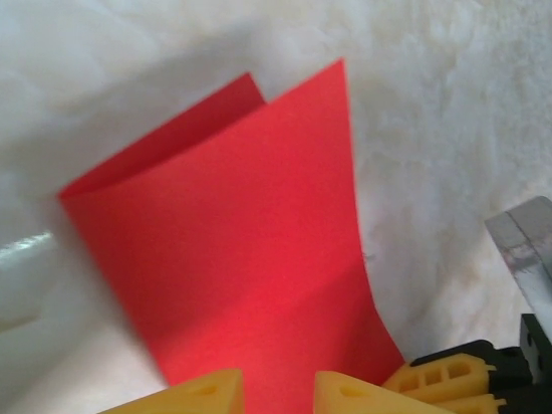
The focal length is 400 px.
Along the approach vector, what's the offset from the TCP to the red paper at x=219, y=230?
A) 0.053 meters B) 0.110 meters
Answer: A
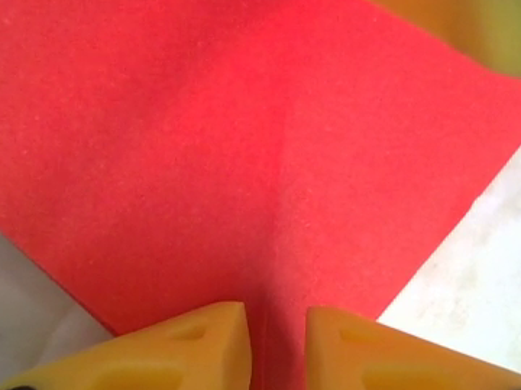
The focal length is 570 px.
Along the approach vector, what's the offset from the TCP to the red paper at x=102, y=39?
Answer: 0.011 meters
